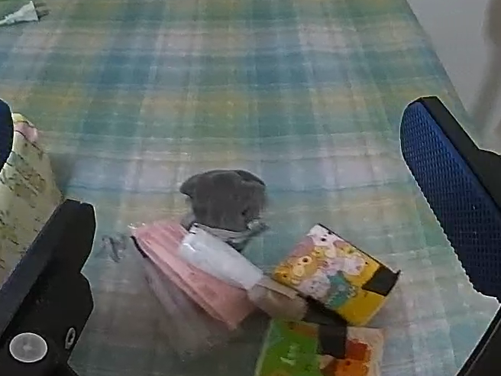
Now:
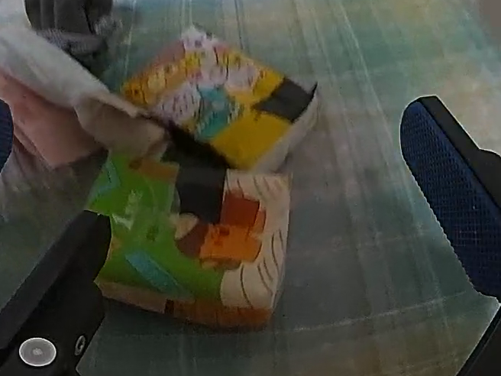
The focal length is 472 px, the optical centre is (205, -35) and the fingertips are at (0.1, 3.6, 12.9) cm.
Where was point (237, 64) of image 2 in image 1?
[349, 255]
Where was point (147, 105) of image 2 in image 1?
[293, 285]
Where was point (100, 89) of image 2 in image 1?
[263, 277]
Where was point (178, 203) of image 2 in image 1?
[320, 349]
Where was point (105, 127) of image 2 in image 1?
[269, 302]
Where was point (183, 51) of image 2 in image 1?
[313, 245]
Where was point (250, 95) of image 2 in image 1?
[360, 278]
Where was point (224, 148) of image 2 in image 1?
[345, 314]
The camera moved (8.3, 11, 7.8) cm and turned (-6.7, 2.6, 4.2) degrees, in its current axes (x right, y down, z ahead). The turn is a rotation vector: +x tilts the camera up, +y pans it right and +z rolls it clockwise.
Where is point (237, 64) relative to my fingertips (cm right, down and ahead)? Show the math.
Same point in image 1: (349, 255)
Lens distortion: too large to triangulate
Depth by eye ≈ 20.4 cm
Right of the camera = (x - centre x) * depth / focal length = (237 - 205) * 20.4 / 472 = 1.4 cm
Down from the camera = (y - centre y) * depth / focal length = (64 - (-35)) * 20.4 / 472 = 4.3 cm
From the fingertips = (right, down, depth) - fingertips = (1.4, 4.3, 20.4) - (0.1, 3.6, 12.9) = (1.3, 0.7, 7.5) cm
Is that point where the fingertips would close? no
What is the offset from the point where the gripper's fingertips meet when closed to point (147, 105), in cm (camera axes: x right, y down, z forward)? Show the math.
Same point in image 1: (293, 285)
Lens distortion: too large to triangulate
Depth by eye ≈ 19.0 cm
Right of the camera ≈ -2.4 cm
Down from the camera ≈ 5.8 cm
From the fingertips = (right, down, depth) - fingertips = (-2.4, 5.8, 19.0) - (0.1, 3.6, 12.9) = (-2.5, 2.2, 6.1) cm
Is that point where the fingertips would close? no
